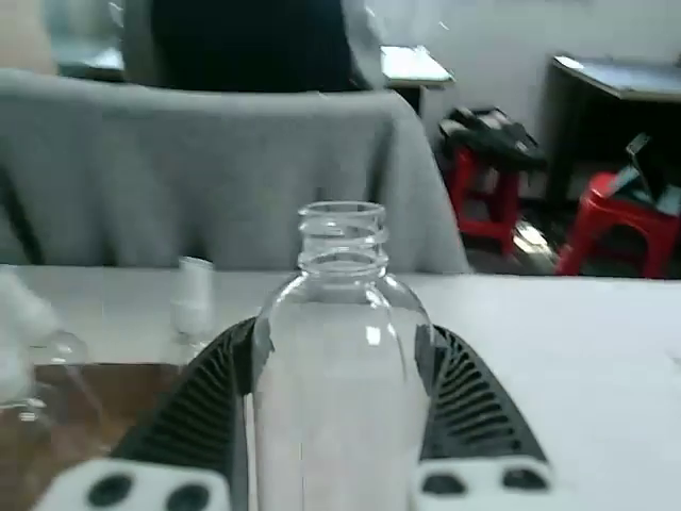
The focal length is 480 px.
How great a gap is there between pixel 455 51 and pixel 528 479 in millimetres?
2010

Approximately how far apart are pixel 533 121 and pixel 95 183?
75.57 inches

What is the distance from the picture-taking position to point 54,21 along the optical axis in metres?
1.449

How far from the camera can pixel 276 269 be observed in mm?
540

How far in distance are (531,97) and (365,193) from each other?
1.745 metres

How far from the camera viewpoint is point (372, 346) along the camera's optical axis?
113 millimetres

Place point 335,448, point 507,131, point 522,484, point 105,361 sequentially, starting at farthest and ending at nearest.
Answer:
point 507,131
point 105,361
point 335,448
point 522,484

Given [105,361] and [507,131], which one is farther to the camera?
[507,131]

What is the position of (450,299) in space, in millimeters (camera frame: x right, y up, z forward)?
(107, -47, 512)

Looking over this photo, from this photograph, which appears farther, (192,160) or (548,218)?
(548,218)

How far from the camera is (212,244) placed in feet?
1.747

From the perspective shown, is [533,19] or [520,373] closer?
[520,373]

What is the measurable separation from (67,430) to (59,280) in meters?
0.216

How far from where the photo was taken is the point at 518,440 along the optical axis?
8.4 cm

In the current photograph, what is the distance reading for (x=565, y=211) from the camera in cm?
213.4

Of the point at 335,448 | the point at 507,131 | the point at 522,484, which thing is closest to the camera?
the point at 522,484

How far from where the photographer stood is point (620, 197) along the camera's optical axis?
152.6cm

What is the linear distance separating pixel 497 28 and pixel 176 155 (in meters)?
1.736

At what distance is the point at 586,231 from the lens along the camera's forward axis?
1.582 m

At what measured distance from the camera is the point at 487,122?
1745mm

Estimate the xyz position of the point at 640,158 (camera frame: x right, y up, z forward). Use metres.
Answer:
(0.912, 0.308, 1.518)

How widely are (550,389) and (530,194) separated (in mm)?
1840

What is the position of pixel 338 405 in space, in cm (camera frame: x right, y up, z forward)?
(-0.3, -3.5, 11.3)
